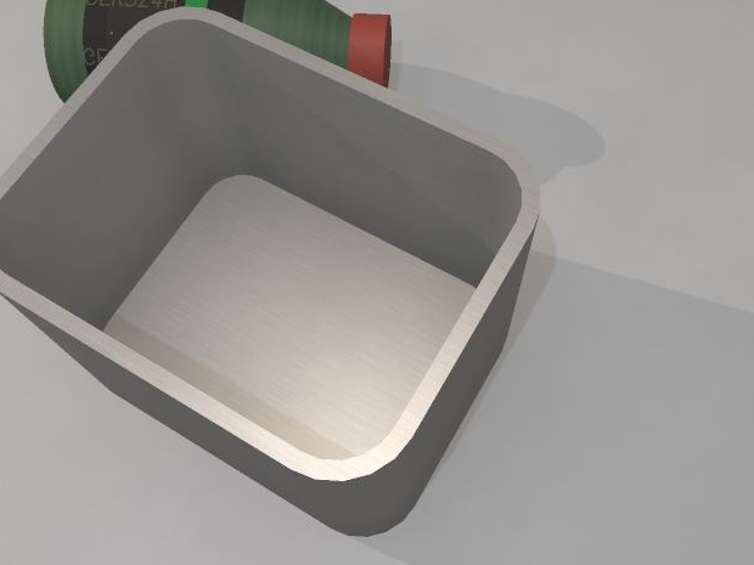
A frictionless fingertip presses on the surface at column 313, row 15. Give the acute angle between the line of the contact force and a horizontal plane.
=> 61 deg
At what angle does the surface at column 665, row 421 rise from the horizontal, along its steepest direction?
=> 0 deg
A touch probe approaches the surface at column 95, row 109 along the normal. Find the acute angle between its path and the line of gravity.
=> 90 deg
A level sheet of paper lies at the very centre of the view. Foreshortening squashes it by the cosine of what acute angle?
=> 24 deg
